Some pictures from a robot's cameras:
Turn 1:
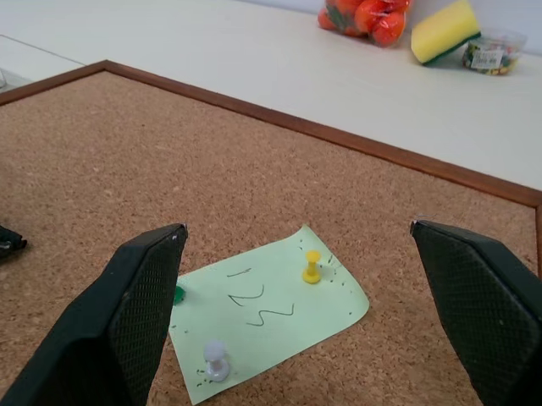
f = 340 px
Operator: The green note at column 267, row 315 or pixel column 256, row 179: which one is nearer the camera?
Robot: the green note at column 267, row 315
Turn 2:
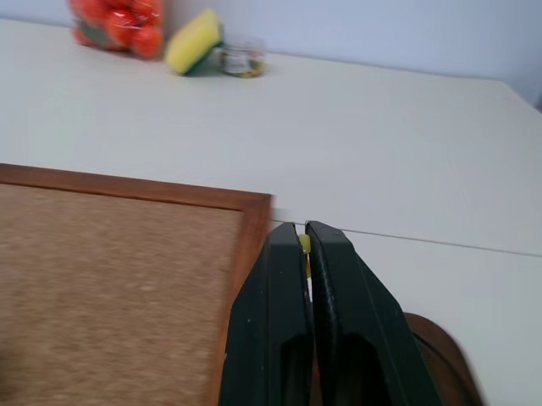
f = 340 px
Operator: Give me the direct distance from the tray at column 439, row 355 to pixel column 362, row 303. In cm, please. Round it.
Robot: approx. 11 centimetres
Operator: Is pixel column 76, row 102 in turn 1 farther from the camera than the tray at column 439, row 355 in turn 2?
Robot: yes
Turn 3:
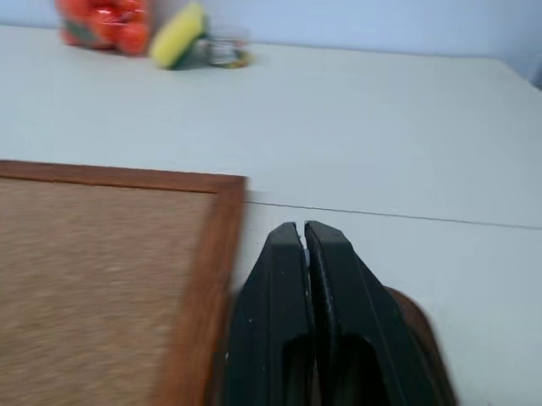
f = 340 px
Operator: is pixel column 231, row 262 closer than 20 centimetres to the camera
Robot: yes
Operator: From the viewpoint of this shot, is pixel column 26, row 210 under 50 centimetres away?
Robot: yes
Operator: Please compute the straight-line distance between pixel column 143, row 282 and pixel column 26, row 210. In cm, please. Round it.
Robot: approx. 9 centimetres
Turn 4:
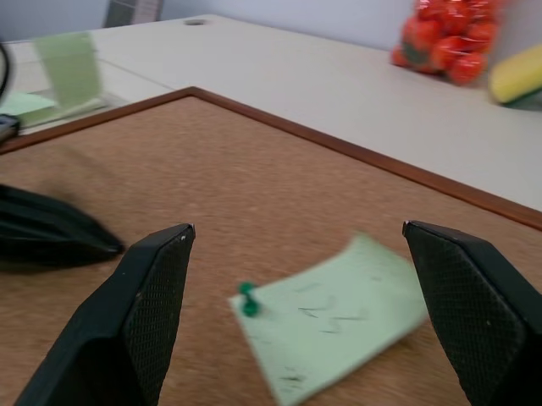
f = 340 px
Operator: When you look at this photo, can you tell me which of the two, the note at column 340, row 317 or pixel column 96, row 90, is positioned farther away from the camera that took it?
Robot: pixel column 96, row 90
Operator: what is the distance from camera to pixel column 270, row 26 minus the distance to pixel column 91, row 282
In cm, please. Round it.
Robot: approx. 64 centimetres
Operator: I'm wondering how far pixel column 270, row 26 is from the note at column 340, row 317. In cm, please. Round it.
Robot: approx. 80 centimetres
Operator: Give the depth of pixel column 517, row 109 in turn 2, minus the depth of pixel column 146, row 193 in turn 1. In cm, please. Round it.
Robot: 26 centimetres
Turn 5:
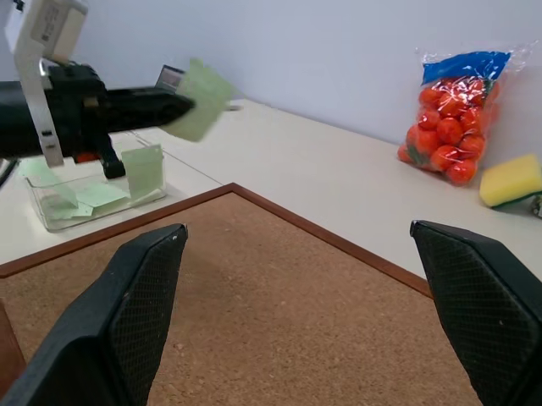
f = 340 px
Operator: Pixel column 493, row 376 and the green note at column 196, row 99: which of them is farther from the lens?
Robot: the green note at column 196, row 99
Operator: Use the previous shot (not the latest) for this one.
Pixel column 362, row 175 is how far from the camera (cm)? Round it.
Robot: approx. 23 centimetres
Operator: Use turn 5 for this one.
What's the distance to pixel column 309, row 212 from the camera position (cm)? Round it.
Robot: approx. 42 centimetres
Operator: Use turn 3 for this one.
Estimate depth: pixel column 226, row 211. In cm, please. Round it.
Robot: approx. 19 centimetres
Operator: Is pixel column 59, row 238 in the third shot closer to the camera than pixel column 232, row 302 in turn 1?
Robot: no
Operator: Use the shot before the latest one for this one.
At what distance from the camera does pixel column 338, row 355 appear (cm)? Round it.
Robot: approx. 13 centimetres
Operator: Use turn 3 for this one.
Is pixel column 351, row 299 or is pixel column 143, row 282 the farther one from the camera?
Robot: pixel column 143, row 282
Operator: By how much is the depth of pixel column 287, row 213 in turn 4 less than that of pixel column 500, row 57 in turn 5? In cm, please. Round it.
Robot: 30 centimetres
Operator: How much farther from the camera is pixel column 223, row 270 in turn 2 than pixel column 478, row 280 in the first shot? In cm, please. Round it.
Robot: 10 centimetres
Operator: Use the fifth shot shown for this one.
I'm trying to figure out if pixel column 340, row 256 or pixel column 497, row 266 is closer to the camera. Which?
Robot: pixel column 497, row 266
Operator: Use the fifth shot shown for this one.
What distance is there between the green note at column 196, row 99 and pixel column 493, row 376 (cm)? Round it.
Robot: approx. 27 centimetres
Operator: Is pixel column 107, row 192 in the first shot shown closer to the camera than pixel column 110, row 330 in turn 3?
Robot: no
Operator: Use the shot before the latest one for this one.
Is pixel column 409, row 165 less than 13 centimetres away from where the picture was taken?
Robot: no
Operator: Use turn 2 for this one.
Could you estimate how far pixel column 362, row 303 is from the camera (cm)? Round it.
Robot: approx. 6 centimetres
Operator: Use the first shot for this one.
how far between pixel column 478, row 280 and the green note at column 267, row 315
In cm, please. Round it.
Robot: approx. 8 centimetres
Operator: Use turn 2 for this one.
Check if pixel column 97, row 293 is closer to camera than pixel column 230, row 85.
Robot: yes
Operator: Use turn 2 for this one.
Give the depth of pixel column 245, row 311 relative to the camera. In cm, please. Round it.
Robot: approx. 6 centimetres
